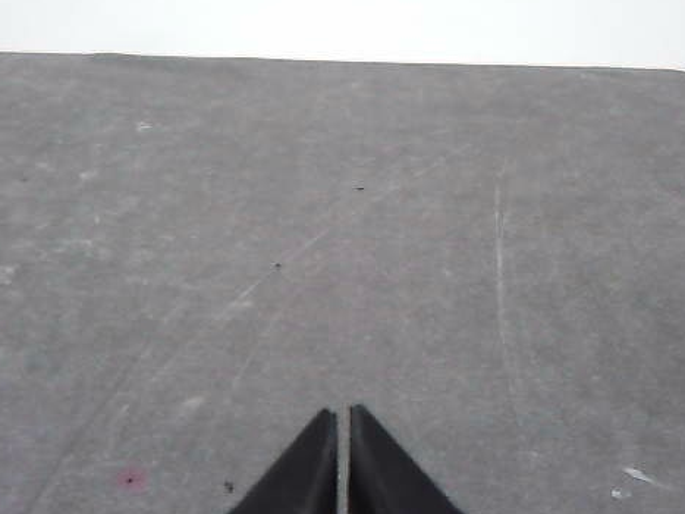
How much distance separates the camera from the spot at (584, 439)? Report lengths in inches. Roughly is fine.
about 11 in

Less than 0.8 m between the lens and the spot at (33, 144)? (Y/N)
Y

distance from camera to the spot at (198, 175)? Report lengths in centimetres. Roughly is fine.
about 46 cm

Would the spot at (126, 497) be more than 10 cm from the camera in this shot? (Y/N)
Y

